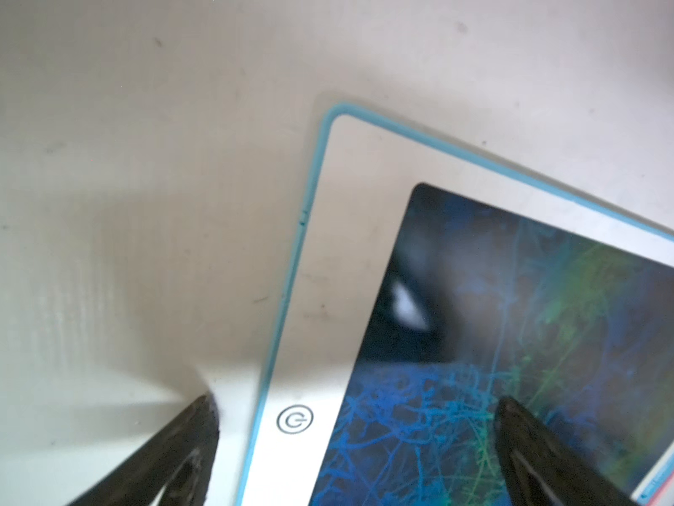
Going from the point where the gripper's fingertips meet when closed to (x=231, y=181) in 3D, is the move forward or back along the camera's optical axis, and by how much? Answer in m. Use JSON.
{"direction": "back", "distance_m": 0.020}

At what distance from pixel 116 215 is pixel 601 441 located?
0.244 metres

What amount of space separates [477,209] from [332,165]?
0.162 feet

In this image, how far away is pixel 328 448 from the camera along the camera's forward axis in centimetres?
11.3

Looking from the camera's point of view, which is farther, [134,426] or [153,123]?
[134,426]

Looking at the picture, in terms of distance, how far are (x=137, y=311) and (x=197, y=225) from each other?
0.093 ft

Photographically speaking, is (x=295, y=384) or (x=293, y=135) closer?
(x=293, y=135)

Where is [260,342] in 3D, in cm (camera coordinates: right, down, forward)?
(-2.4, 2.6, 9.1)

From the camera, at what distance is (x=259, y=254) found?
0.082 meters

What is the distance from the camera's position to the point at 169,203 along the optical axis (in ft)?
0.245

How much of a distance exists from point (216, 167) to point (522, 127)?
9.0 centimetres

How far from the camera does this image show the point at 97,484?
0.065 meters

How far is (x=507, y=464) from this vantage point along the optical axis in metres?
0.084

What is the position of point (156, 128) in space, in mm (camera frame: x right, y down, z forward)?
(-42, -27, 69)

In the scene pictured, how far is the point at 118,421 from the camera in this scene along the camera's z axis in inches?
3.65

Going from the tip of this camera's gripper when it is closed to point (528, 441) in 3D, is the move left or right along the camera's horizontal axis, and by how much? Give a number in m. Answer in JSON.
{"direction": "right", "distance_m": 0.045}

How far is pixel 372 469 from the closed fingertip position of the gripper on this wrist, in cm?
4.7

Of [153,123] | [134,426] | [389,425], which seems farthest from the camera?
[389,425]

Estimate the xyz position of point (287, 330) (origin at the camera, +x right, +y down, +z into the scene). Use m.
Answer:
(-0.015, 0.023, 0.092)

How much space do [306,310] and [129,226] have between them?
2.01 inches

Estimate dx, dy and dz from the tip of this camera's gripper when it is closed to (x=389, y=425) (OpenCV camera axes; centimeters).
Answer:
(1.5, 1.6, 1.9)

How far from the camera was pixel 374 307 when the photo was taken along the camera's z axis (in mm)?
95

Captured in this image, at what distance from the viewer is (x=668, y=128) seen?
92 mm

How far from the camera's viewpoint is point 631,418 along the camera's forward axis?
14.9 cm

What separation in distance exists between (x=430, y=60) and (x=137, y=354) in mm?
112

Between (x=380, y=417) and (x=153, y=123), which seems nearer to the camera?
(x=153, y=123)

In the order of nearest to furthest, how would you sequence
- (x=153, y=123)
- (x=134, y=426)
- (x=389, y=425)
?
(x=153, y=123) < (x=134, y=426) < (x=389, y=425)
